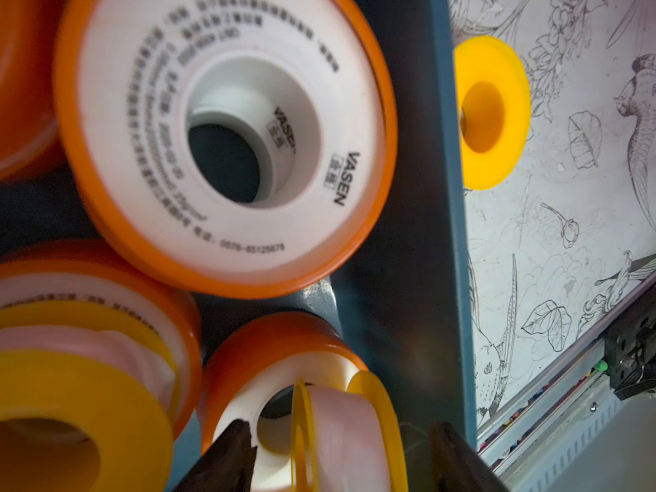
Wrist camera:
Measured sideways from the fingers, the position of the orange white-faced spool at (274, 72) is 0.6 inches left.
Projected onto the approach axis, the distance from the fingertips to the orange white-faced spool at (274, 72) comes to 0.8 inches.
Seen from the wrist camera, the small all-yellow tape spool at (9, 487) is offset from the fingertips by 3.2 inches left.
